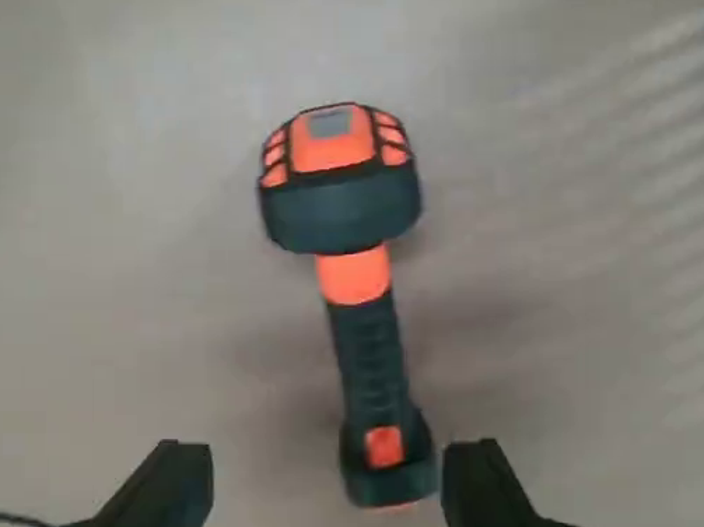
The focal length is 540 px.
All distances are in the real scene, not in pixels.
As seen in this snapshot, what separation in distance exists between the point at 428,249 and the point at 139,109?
17.3cm

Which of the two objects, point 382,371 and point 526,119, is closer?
point 382,371

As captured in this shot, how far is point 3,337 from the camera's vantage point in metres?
0.31

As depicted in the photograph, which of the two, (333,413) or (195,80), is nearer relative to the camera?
(195,80)

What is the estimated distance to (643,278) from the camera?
303 millimetres

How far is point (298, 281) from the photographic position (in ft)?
1.00

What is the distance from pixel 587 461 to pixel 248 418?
0.669 ft

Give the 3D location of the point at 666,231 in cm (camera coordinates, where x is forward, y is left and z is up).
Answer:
(30.0, -17.8, 1.8)

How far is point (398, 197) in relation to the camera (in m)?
0.22

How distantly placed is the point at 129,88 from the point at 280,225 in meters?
0.14

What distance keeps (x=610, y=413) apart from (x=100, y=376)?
0.30 m

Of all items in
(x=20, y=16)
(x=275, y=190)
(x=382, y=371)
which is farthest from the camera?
(x=20, y=16)

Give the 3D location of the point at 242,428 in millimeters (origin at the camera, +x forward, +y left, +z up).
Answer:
(315, 64, -97)

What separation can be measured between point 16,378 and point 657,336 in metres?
0.37

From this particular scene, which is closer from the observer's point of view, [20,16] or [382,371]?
[382,371]

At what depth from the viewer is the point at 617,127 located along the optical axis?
0.964 feet

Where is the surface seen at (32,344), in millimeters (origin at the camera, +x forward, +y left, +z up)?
(309, 182, -46)

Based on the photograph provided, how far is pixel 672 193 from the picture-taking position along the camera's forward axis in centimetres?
29.8

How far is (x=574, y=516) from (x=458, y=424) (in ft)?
0.32

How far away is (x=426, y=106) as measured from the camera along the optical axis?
0.29 meters

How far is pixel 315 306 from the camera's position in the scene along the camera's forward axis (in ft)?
1.00

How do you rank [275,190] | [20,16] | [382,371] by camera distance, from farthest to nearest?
[20,16], [382,371], [275,190]

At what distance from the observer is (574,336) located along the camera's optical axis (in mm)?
308
